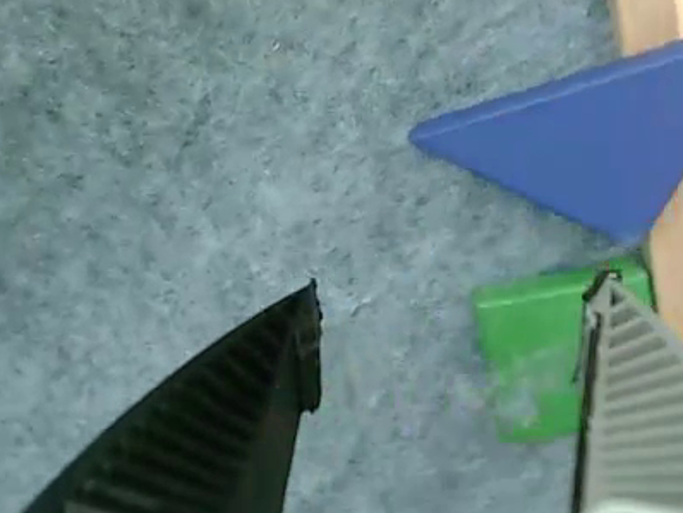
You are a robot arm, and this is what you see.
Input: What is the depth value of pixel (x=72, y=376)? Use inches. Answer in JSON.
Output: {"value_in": 7.5}
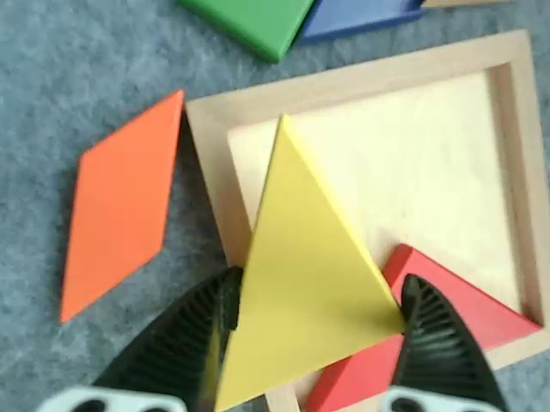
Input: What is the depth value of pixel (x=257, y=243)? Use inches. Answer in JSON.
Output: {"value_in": 4.1}
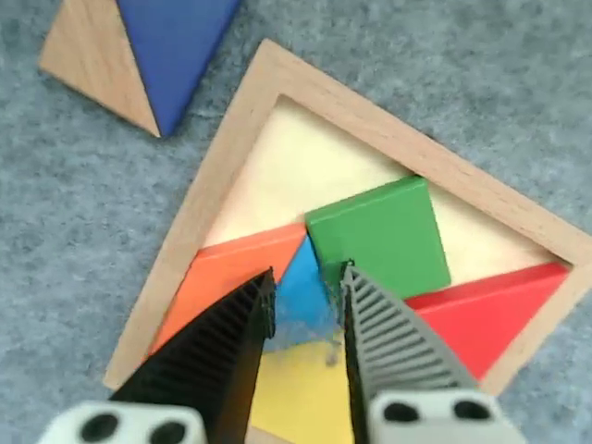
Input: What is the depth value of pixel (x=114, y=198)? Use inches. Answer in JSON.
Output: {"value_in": 4.9}
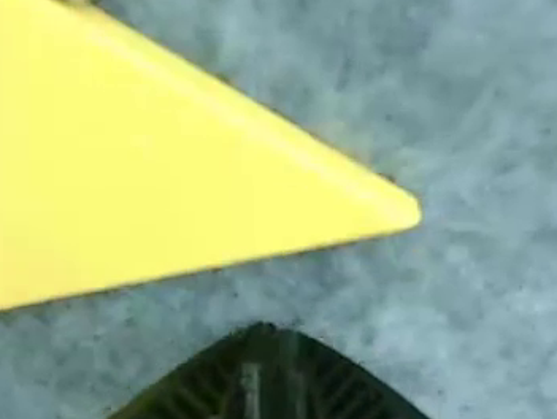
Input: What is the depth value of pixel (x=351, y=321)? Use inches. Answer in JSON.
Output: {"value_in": 4.5}
